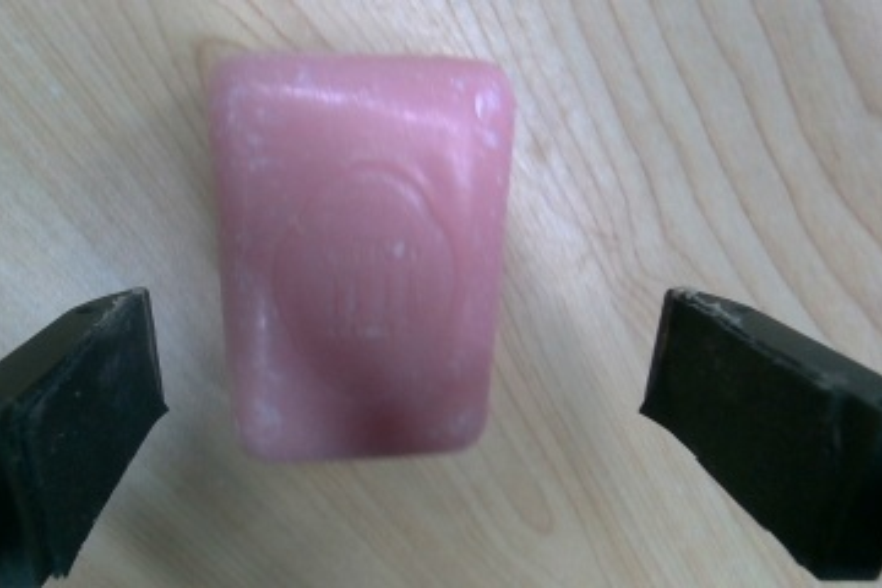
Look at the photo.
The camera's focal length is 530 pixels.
Judging from the image, the pink soap @ [361, 140] is about 66 millimetres long.
Edge to edge, the pink soap @ [361, 140] spans 46 millimetres.
The pink soap @ [361, 140] lies at roughly 80 millimetres from the camera.
